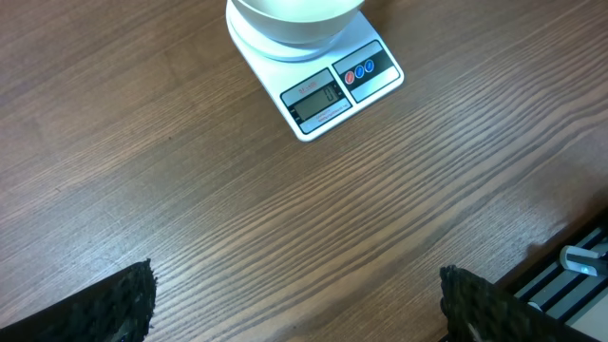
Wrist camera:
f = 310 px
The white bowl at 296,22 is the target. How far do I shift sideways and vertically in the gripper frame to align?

Left 7 millimetres, up 71 millimetres

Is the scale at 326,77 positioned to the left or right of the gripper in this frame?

Right

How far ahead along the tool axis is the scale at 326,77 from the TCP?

Approx. 297 millimetres

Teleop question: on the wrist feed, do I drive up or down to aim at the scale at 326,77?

Up

